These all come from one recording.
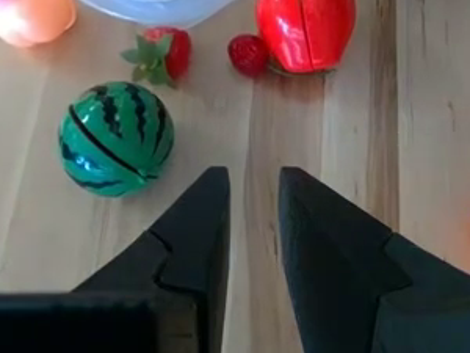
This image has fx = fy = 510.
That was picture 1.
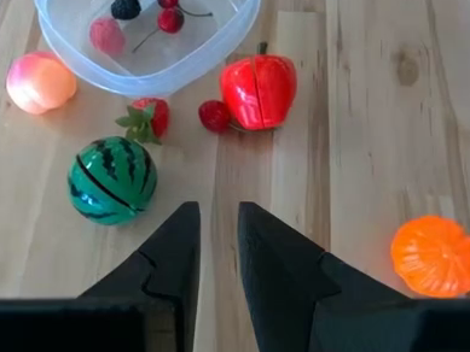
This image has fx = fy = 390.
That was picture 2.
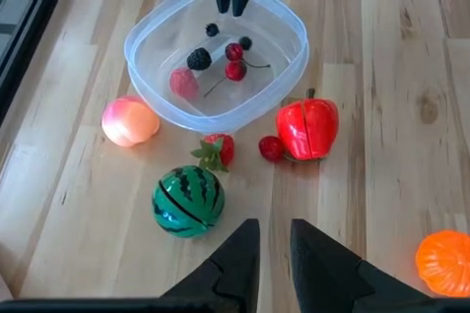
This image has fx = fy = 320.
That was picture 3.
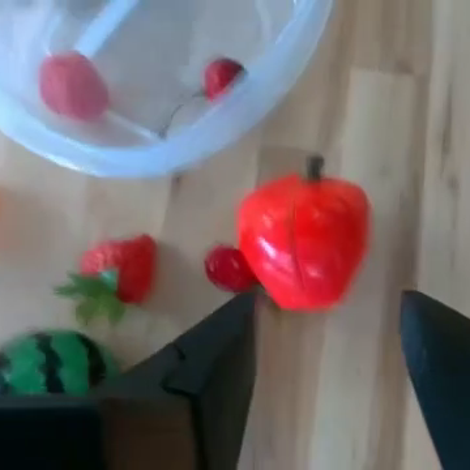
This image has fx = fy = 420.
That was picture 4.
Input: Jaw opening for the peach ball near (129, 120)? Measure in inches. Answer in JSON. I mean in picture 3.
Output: {"answer_in": 2}
